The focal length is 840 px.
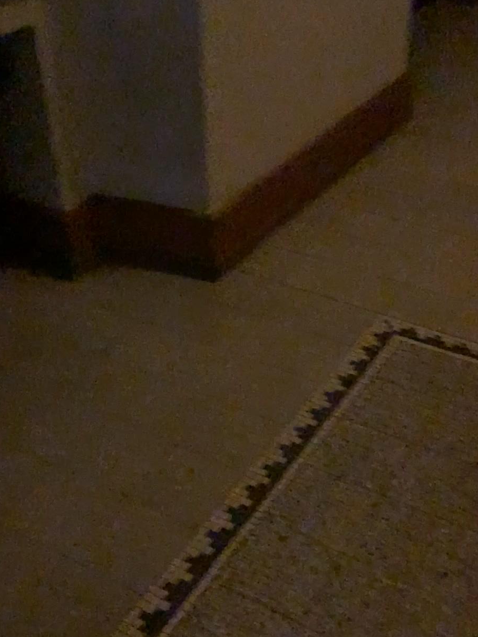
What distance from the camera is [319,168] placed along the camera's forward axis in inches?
126

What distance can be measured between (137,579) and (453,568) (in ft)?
2.17

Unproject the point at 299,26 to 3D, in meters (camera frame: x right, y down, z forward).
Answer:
(0.20, -0.97, 2.82)

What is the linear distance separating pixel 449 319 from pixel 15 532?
139cm

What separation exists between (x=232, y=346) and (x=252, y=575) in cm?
82

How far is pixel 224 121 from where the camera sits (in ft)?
8.48

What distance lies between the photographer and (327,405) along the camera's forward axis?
217 cm

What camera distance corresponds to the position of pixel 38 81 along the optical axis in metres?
2.43

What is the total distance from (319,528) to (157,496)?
378 mm

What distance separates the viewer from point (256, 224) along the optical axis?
2.87 m

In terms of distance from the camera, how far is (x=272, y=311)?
2.55 metres

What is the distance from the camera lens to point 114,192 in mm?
2714

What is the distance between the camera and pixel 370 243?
289cm

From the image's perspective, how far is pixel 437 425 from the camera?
2.10 meters

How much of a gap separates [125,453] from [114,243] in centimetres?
95

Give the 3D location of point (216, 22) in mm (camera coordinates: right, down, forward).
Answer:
(-62, -836, 2397)

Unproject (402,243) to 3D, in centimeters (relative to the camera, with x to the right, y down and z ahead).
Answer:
(57, -26, 289)
